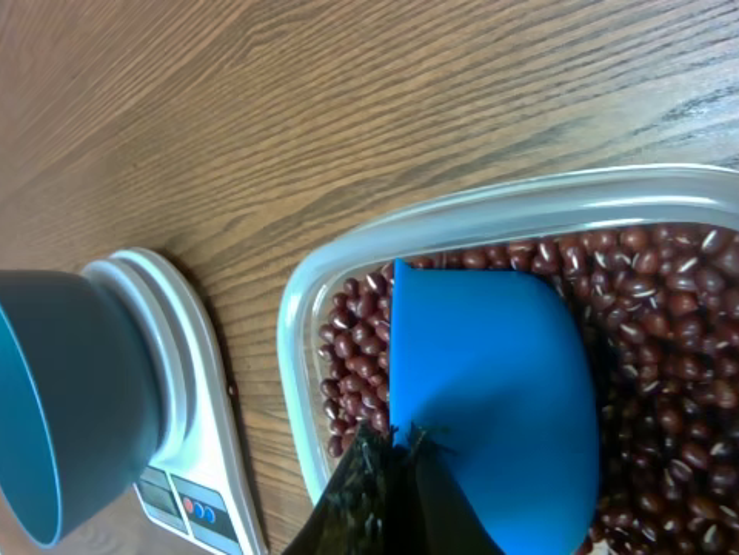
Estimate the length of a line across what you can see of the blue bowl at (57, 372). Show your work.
Actual span ≈ 13.8 cm
Edge pixels: (31, 271), (92, 514)
Span in the image = √((92 − 31)² + (514 − 271)²) = 251 px
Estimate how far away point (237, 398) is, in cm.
32.4
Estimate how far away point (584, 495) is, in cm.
11.1
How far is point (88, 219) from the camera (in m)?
0.414
